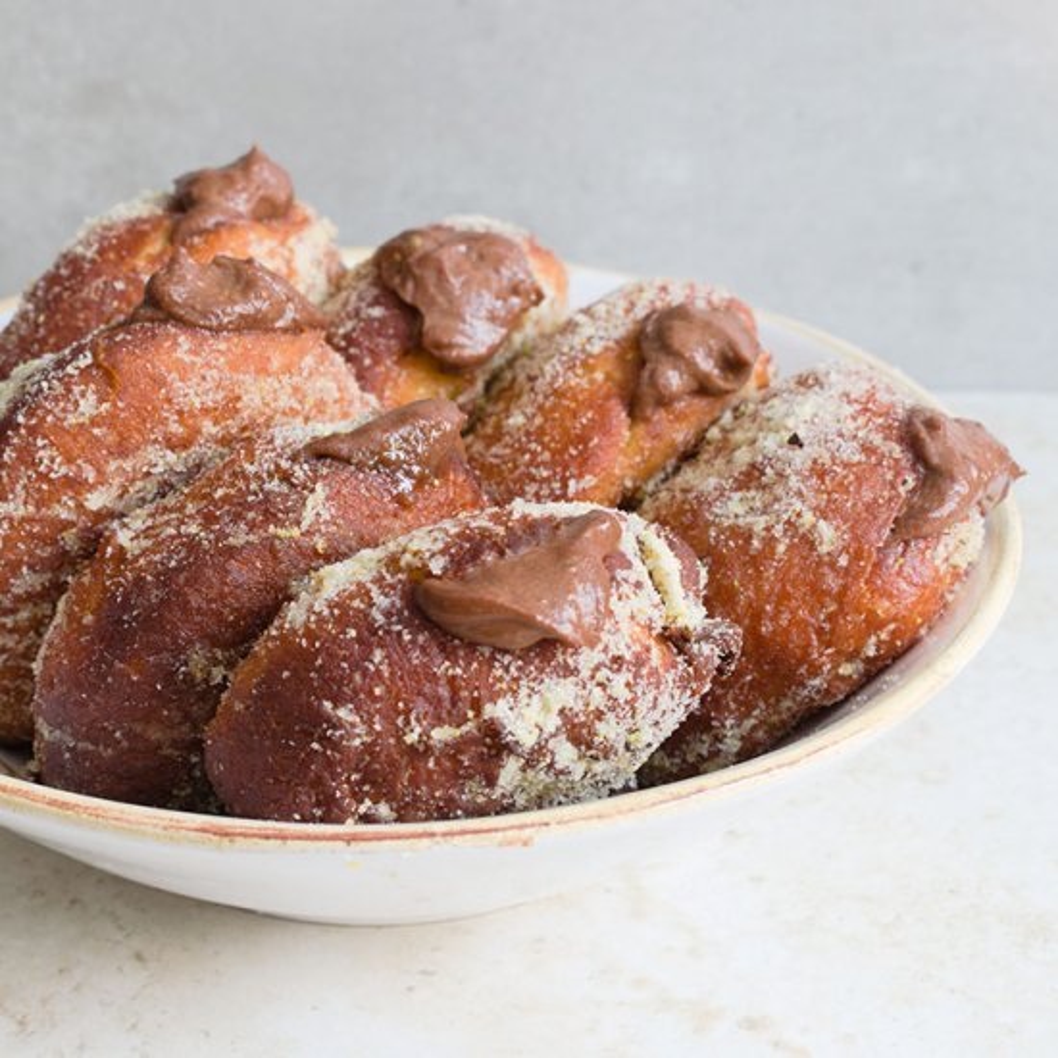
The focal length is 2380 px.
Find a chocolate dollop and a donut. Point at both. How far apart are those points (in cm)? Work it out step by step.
Chocolate dollop: pixel (531, 589), depth ≈ 40.9 cm
Donut: pixel (468, 672), depth ≈ 41.4 cm
Gap in the image plane ≈ 1.8 cm
Depth gap = 41.4 − 40.9 = 0.5 cm
Distance = √(gap in the image plane² + depth gap²) = √(1.8² + 0.5²) = 1.9 cm
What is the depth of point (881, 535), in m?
0.472
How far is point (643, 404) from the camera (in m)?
0.506
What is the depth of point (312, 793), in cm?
41.9
